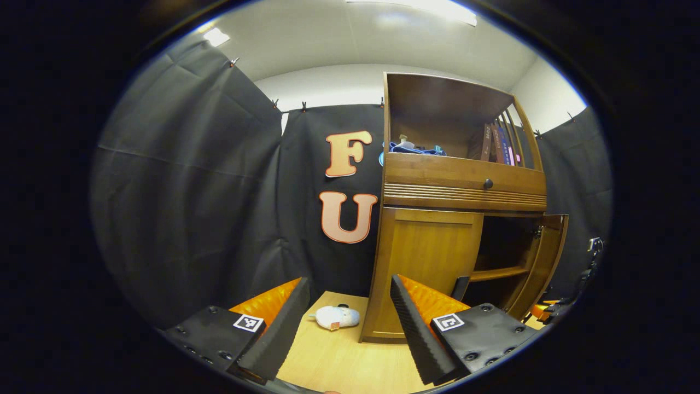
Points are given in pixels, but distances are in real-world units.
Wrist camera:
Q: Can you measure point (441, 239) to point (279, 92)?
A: About 175.5 centimetres apart.
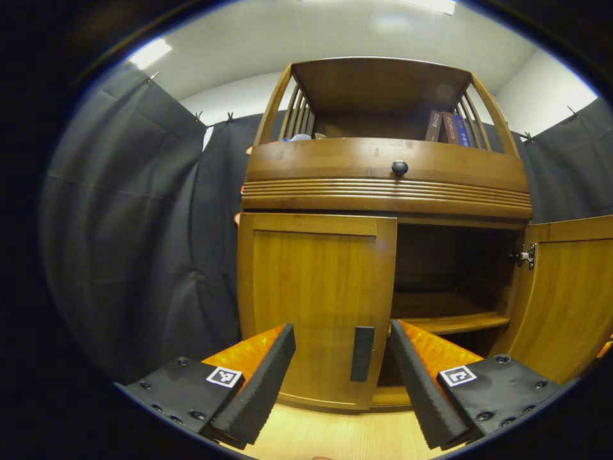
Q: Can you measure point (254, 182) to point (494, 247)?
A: About 55.5 centimetres apart.
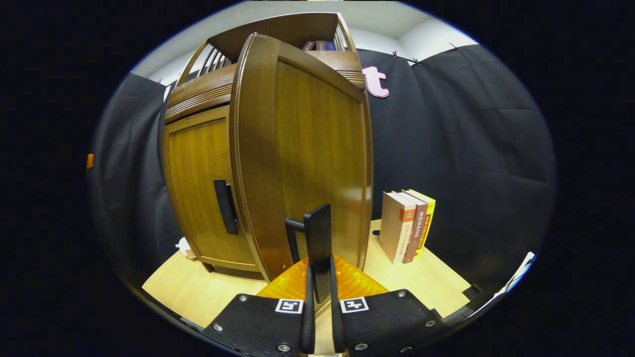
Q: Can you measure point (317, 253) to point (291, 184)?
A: About 6.7 centimetres apart.
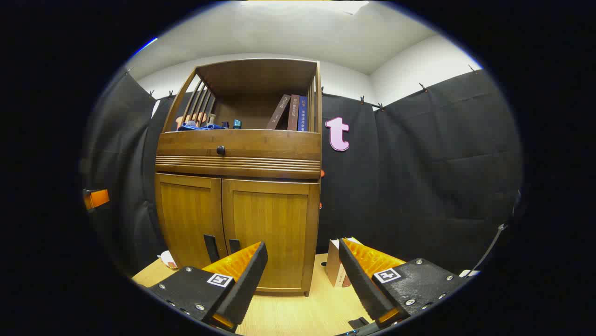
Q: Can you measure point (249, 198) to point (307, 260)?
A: About 30.5 centimetres apart.
